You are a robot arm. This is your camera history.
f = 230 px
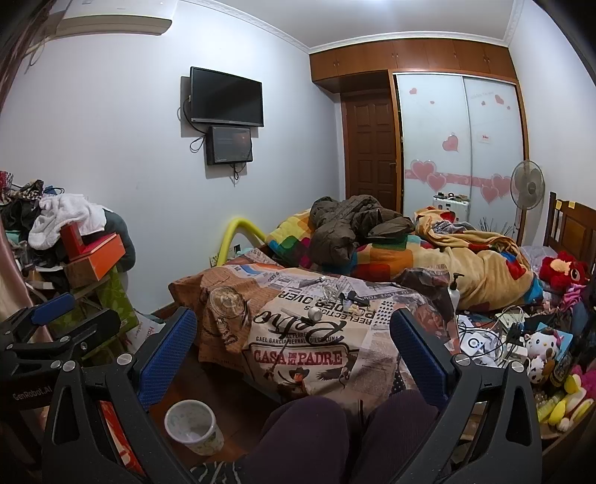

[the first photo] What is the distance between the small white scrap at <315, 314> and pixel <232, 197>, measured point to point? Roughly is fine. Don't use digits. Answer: one thousand three hundred ninety-three millimetres
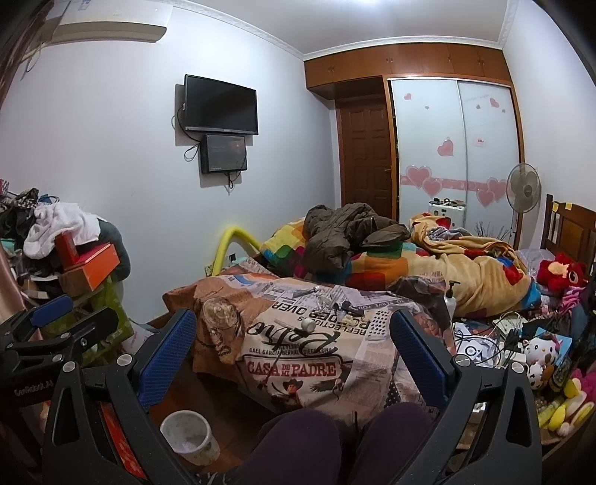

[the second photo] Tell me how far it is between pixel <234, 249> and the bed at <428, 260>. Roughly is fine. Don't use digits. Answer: one thousand four hundred seventy-three millimetres
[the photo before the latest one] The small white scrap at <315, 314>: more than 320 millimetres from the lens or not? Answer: yes
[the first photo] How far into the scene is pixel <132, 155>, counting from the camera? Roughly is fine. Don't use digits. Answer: one thousand fifty-one millimetres
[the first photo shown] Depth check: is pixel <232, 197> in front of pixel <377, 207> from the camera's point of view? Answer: no
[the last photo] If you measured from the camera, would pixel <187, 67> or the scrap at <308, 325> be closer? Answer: the scrap at <308, 325>
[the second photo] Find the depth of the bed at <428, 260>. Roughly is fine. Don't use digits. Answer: eight hundred seventeen millimetres
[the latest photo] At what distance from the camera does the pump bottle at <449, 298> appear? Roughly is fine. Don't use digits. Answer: six hundred eighteen millimetres
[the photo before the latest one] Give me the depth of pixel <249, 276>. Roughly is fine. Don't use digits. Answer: nine hundred thirteen millimetres
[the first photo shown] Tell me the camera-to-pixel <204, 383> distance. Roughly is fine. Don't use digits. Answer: eight hundred ninety-two millimetres
